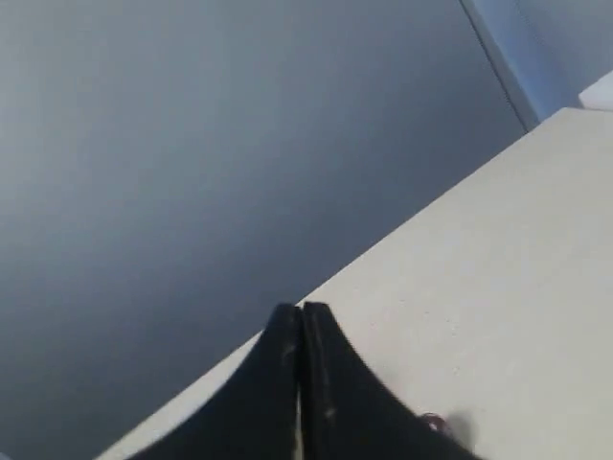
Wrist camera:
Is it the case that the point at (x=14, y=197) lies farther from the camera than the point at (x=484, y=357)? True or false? True
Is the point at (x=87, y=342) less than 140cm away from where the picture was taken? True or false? True
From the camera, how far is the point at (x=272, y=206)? 89.3cm
